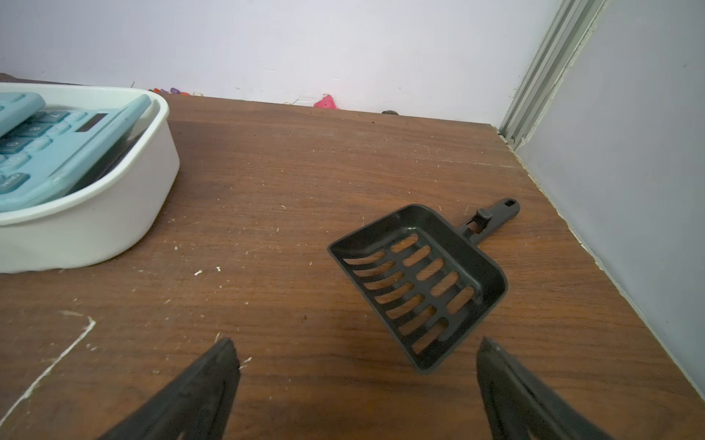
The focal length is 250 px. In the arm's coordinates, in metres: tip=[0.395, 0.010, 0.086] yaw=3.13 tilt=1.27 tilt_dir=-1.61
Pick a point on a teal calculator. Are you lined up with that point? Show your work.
Teal calculator: at (62, 159)
Spot straight below the gripper: (343, 402)
Gap right in the image ≈ -0.205 m
Gap up in the image ≈ 0.113 m
Image right, in the arm's axes = (cos(yaw), sin(yaw)) = (cos(3.13), sin(3.13)) = (-1.000, 0.012)
Image up, in the arm's axes = (-sin(yaw), cos(yaw)) = (-0.012, -1.000)
Move = gap right × image right + gap up × image up = -0.205 × (-1.000, 0.012) + 0.113 × (-0.012, -1.000) = (0.204, -0.115) m
New position = tip + move = (0.395, 0.010) + (0.204, -0.115) = (0.599, -0.105) m
Distance to move = √(0.204² + (-0.115)²) = 0.234 m
Lined up (within 0.02 m)? 0.234 ≥ 0.02, so no
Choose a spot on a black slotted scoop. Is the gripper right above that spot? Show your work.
Black slotted scoop: at (431, 285)
Spot straight below the gripper: (343, 402)
Gap right in the image ≈ 0.069 m
Gap up in the image ≈ 0.076 m
Image right, in the arm's axes = (cos(yaw), sin(yaw)) = (cos(3.13), sin(3.13)) = (-1.000, 0.012)
Image up, in the arm's axes = (-sin(yaw), cos(yaw)) = (-0.012, -1.000)
Move = gap right × image right + gap up × image up = 0.069 × (-1.000, 0.012) + 0.076 × (-0.012, -1.000) = (-0.070, -0.075) m
New position = tip + move = (0.395, 0.010) + (-0.070, -0.075) = (0.325, -0.065) m
Distance to move = √((-0.070)² + (-0.075)²) = 0.103 m
Lined up (within 0.02 m)? 0.103 ≥ 0.02, so no
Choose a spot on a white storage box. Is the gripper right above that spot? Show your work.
White storage box: at (74, 231)
Spot straight below the gripper: (343, 402)
Gap right in the image ≈ -0.177 m
Gap up in the image ≈ 0.070 m
Image right, in the arm's axes = (cos(yaw), sin(yaw)) = (cos(3.13), sin(3.13)) = (-1.000, 0.012)
Image up, in the arm's axes = (-sin(yaw), cos(yaw)) = (-0.012, -1.000)
Move = gap right × image right + gap up × image up = -0.177 × (-1.000, 0.012) + 0.070 × (-0.012, -1.000) = (0.176, -0.072) m
New position = tip + move = (0.395, 0.010) + (0.176, -0.072) = (0.571, -0.062) m
Distance to move = √(0.176² + (-0.072)²) = 0.190 m
Lined up (within 0.02 m)? 0.190 ≥ 0.02, so no
